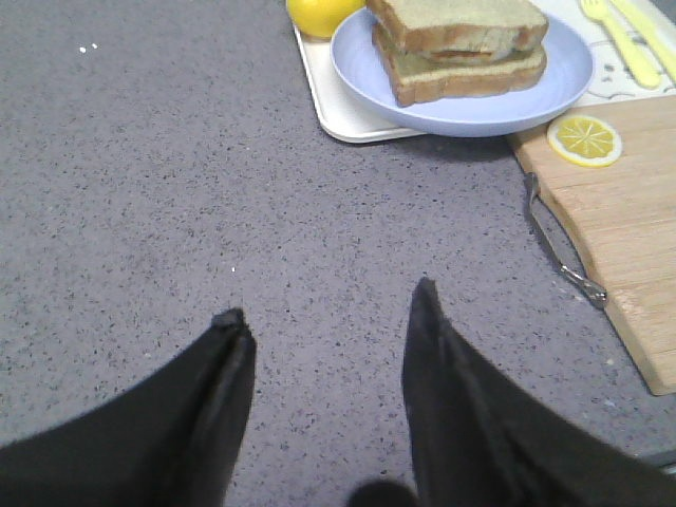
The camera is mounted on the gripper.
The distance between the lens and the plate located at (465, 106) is 43.6 centimetres.
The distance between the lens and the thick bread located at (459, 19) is 41.2 centimetres.
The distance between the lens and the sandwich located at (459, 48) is 41.2 centimetres.
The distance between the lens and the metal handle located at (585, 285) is 34.3 centimetres.
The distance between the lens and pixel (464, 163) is 42.4 centimetres.
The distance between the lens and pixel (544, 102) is 43.7 centimetres.
